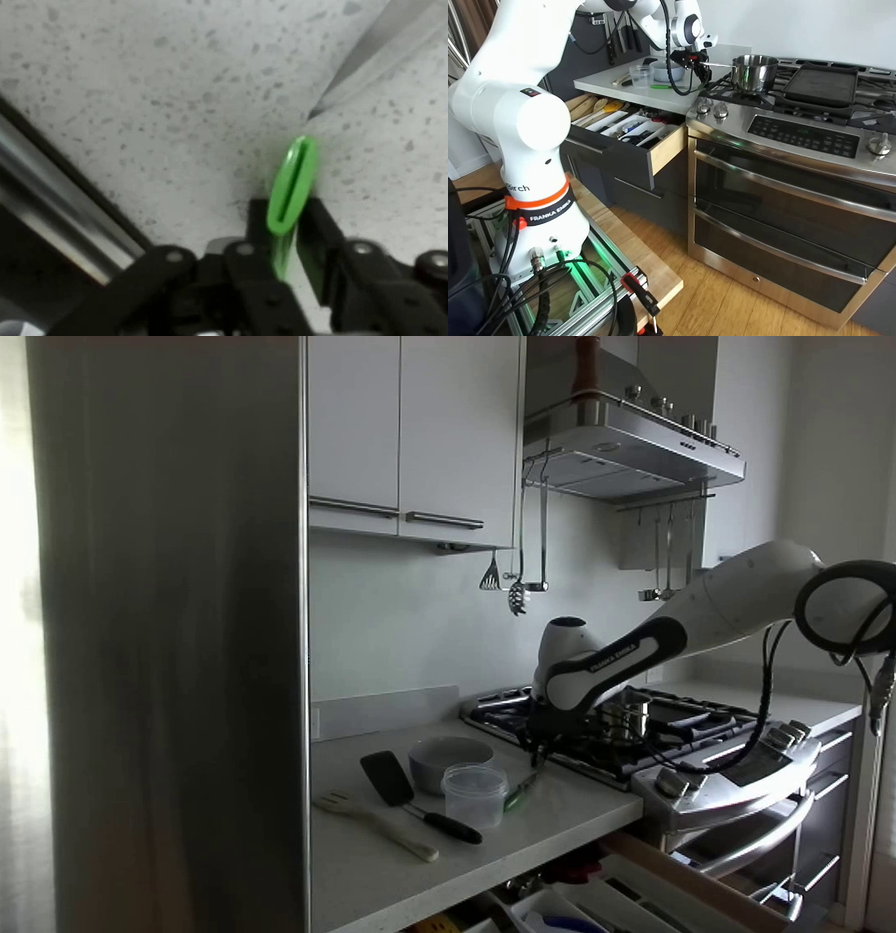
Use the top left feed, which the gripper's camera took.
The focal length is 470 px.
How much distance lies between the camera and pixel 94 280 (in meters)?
0.140

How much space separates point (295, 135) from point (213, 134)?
2.6 centimetres

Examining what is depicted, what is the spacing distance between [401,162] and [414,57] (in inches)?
1.54

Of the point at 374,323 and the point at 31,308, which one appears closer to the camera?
the point at 374,323

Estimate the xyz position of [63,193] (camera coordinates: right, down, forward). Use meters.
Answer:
(-0.050, 0.008, 0.142)

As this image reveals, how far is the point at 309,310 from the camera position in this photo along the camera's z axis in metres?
0.214

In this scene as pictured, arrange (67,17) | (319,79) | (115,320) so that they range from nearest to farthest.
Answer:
1. (115,320)
2. (67,17)
3. (319,79)

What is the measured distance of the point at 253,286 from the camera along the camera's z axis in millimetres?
102

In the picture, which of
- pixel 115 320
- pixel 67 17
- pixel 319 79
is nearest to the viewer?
pixel 115 320

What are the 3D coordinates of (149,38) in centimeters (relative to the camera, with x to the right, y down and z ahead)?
(-2.0, -3.5, 12.6)

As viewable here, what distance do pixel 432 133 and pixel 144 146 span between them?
9.3 centimetres

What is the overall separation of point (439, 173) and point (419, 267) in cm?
5.8

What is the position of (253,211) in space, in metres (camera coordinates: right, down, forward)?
(0.009, 0.014, 0.152)

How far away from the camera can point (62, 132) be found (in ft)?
0.463

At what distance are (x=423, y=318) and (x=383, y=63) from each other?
0.075 metres

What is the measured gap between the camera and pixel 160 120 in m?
0.143

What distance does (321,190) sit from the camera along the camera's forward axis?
168 millimetres

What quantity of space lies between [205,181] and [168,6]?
6.0cm

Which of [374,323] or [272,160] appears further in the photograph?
[272,160]

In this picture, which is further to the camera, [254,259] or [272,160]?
[272,160]

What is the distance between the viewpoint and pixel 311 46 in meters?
0.133

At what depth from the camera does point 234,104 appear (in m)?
0.142

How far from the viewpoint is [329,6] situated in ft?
0.417
